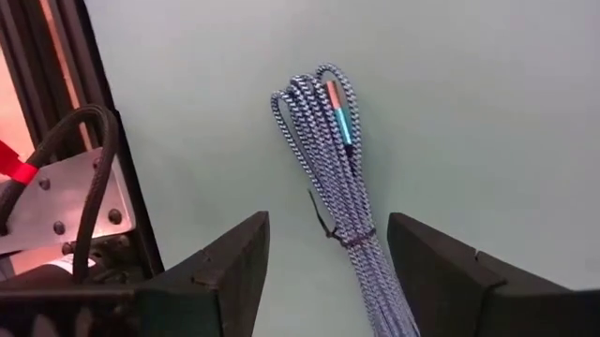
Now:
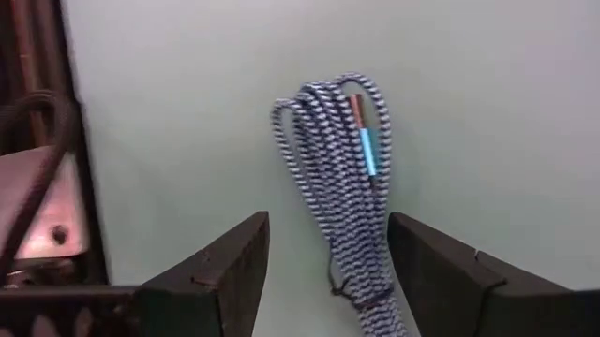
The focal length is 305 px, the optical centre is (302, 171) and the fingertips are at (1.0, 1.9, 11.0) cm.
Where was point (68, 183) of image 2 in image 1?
[116, 176]
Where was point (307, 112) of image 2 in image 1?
[293, 101]
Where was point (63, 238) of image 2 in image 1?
[117, 219]
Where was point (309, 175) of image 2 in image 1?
[304, 150]
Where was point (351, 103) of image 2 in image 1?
[327, 88]
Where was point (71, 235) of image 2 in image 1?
[123, 216]
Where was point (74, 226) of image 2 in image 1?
[124, 208]
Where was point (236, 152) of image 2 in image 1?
[246, 138]
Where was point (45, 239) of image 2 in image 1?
[104, 221]
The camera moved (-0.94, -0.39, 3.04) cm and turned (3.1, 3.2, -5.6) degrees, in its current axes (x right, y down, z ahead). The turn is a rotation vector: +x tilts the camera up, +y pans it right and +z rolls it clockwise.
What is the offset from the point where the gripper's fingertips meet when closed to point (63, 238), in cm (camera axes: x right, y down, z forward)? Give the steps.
In image 1: (117, 219)
Lens distortion: small, but the shift is too small to rely on once the turn is undone
Estimated depth ≈ 14.2 cm
Right of the camera ≈ -11.3 cm
Down from the camera ≈ 3.2 cm
From the fingertips = (right, down, depth) - fingertips = (-11.3, 3.2, 14.2) - (1.0, 1.9, 11.0) = (-12.3, 1.3, 3.2) cm
Between the fingers? no
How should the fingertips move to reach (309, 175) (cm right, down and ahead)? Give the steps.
In image 1: (304, 150)
Lens distortion: small
With the camera's turn undone = (304, 150) rotated by (-3.1, -3.2, 5.6) degrees = (288, 166)
Shift in x = 288 - 309 = -21 px
Pixels from centre = 288 - 302 = -14 px
Depth = (focal length · move right - pixels from centre · move ahead) / shift = (305 · (-0.94) - (-14) · 3.04) / (-21) = (-286.7 - (-42.56)) / (-21) = -244.14 / (-21) = 11.6 cm
Right of the camera = (x - centre x) · depth / focal length = (309 - 302) · 11.6 / 305 = 0.3 cm
Down from the camera = (y - centre y) · depth / focal length = (175 - 171) · 11.6 / 305 = 0.2 cm
From the fingertips = (right, down, depth) - fingertips = (0.3, 0.2, 11.6) - (1.0, 1.9, 11.0) = (-0.7, -1.7, 0.6) cm
Between the fingers? maybe
